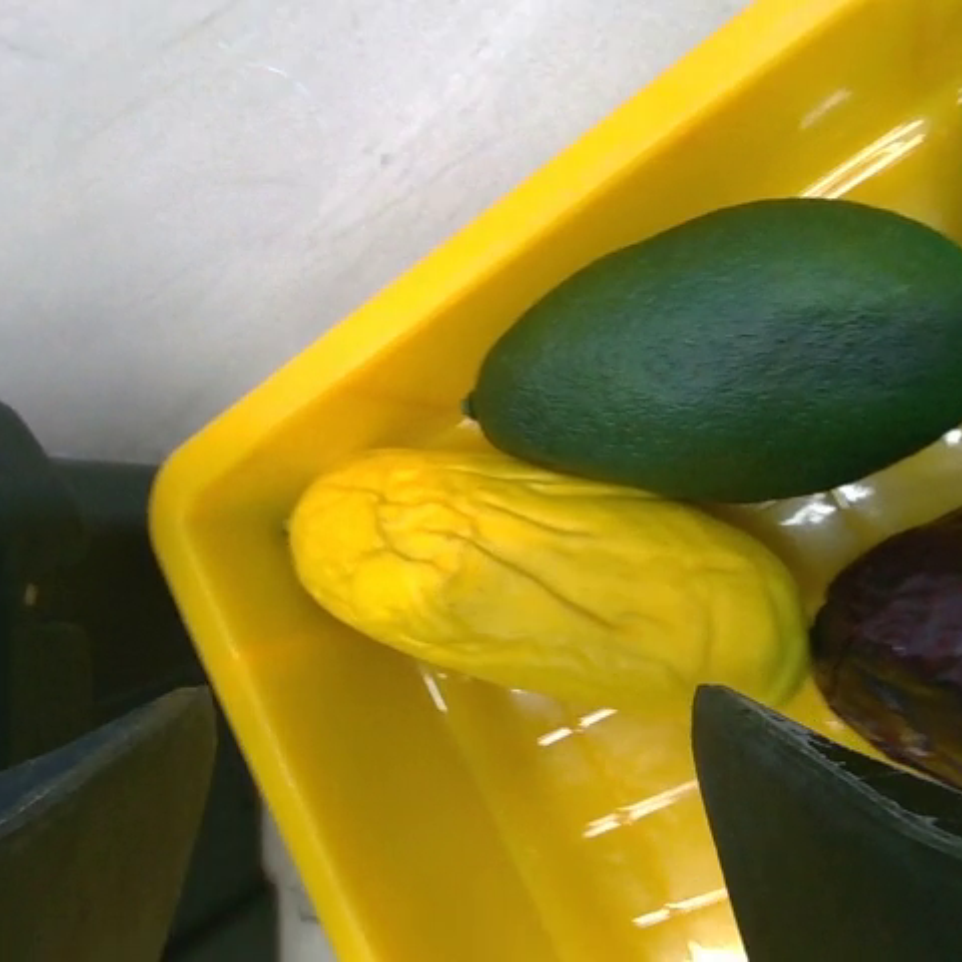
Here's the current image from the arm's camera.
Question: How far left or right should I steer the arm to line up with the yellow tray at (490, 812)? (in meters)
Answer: Right: 0.011 m

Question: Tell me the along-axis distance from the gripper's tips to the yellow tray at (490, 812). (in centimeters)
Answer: 2.9 cm

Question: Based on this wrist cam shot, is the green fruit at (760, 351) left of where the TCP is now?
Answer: No

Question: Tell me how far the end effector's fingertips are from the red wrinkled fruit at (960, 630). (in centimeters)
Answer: 8.7 cm

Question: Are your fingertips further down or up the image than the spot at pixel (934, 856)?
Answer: Up

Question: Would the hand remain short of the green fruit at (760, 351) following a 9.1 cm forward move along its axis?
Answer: No

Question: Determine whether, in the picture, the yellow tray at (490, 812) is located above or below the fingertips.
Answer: Below

